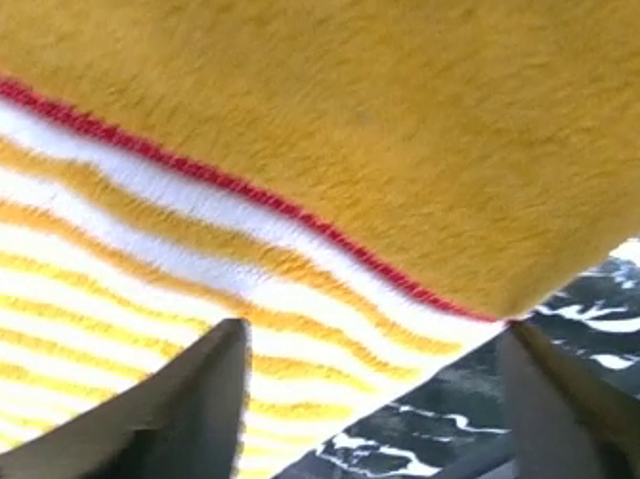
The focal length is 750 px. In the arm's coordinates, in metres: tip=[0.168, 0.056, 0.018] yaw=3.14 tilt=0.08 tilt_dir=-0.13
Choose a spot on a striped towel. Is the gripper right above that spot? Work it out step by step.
Striped towel: pixel (333, 62)
Where the gripper would land: (376, 311)
Offset right in the image ~ -0.005 m
Offset up in the image ~ 0.062 m
Image right, in the arm's axes = (cos(yaw), sin(yaw)) = (cos(3.14), sin(3.14)) = (-1.000, 0.002)
Image up, in the arm's axes = (-sin(yaw), cos(yaw)) = (-0.002, -1.000)
Move = offset right * image right + offset up * image up = -0.005 * (-1.000, 0.002) + 0.062 * (-0.002, -1.000) = (0.005, -0.062) m
Target = tip + move = (0.168, 0.056) + (0.005, -0.062) = (0.173, -0.006) m
Length of the move = sqrt(0.005**2 + (-0.062)**2) = 0.062 m
Lined up (within 0.02 m)? 0.062 >= 0.02, so no
